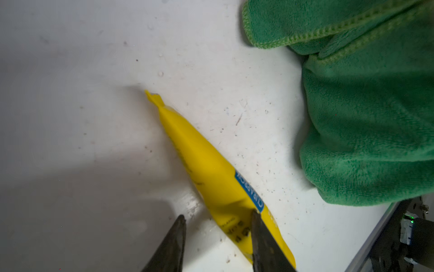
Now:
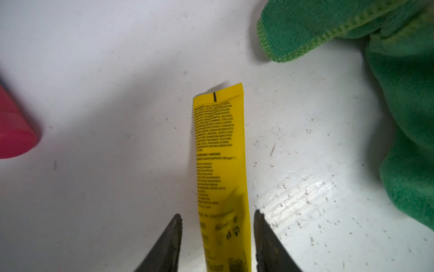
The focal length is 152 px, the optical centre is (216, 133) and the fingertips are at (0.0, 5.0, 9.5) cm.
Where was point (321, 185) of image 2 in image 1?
[268, 159]
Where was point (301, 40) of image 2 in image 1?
[276, 35]
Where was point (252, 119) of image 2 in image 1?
[227, 85]
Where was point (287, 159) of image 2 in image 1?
[248, 131]
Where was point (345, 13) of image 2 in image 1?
[312, 24]
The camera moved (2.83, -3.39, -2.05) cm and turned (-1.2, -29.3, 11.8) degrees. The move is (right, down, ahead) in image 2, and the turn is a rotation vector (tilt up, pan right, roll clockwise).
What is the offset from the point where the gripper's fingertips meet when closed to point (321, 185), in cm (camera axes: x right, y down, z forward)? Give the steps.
Same point in image 1: (268, 159)
Lens distortion: small
Without the rotation = (268, 159) rotated by (1.2, 29.3, -11.8) degrees = (392, 140)
Shift in x = 392 - 321 = 71 px
Pixels from centre = 392 - 216 = 176 px
Depth = (focal length × move right - pixels from centre × move ahead) / shift = (152 × 2.83 - 176 × (-2.05)) / 71 = (430.16 - (-360.8)) / 71 = 790.96 / 71 = 11.1 cm
Right of the camera ≈ 7.7 cm
Down from the camera ≈ 3.5 cm
From the fingertips = (right, down, depth) - fingertips = (7.7, 3.5, 11.1) - (0.0, 5.0, 9.5) = (7.7, -1.5, 1.6) cm
Between the fingers? no
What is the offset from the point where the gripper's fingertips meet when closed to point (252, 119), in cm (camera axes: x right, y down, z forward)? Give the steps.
Same point in image 1: (227, 85)
Lens distortion: small
Without the rotation = (227, 85) rotated by (1.2, 29.3, -11.8) degrees = (302, 62)
Shift in y = 62 - 119 = -57 px
Pixels from centre = 62 - 133 = -71 px
Depth = (focal length × move down - pixels from centre × move ahead) / shift = (152 × (-3.39) - (-71) × (-2.05)) / (-57) = (-515.28 - 145.55) / (-57) = -660.83 / (-57) = 11.6 cm
Right of the camera = (x - centre x) × depth / focal length = (252 - 216) × 11.6 / 152 = 2.7 cm
Down from the camera = (y - centre y) × depth / focal length = (119 - 133) × 11.6 / 152 = -1.1 cm
From the fingertips = (right, down, depth) - fingertips = (2.7, -1.1, 11.6) - (0.0, 5.0, 9.5) = (2.7, -6.1, 2.1) cm
Between the fingers? no
